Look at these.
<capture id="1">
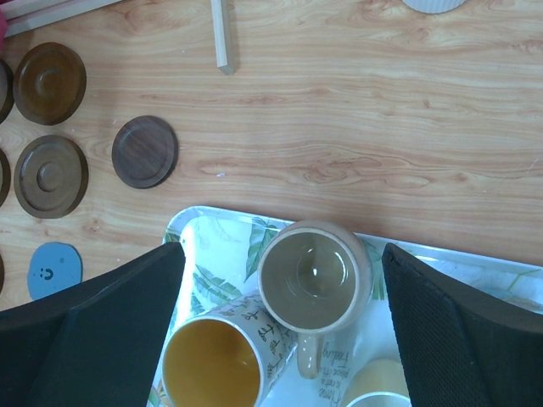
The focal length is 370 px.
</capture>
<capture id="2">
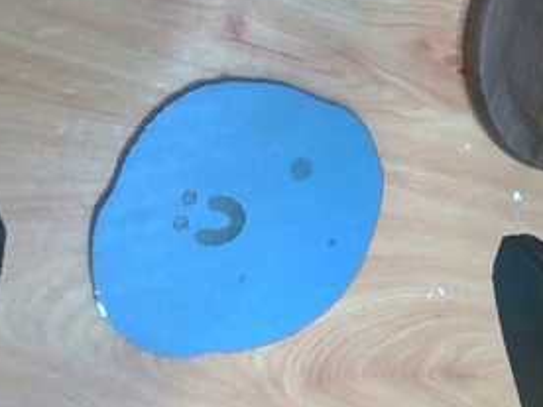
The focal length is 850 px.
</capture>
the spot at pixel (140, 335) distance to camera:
0.242 m
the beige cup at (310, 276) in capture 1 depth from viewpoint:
0.372 m
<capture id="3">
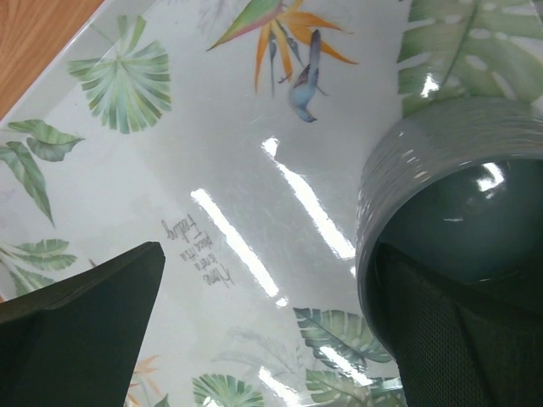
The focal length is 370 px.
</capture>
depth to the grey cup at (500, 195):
0.164 m
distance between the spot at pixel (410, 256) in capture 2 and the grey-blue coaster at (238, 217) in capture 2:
0.063 m
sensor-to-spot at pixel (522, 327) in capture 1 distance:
0.061 m
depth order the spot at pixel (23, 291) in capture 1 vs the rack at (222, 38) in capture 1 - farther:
the spot at pixel (23, 291) in capture 1
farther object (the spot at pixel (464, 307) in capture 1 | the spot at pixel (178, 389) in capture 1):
the spot at pixel (178, 389) in capture 1
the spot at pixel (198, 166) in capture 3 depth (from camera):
0.227 m
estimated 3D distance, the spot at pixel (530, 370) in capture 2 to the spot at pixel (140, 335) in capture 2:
0.134 m
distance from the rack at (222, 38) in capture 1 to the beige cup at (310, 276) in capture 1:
0.281 m
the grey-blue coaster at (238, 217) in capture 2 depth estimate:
0.241 m
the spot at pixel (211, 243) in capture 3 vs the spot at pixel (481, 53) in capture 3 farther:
the spot at pixel (211, 243) in capture 3
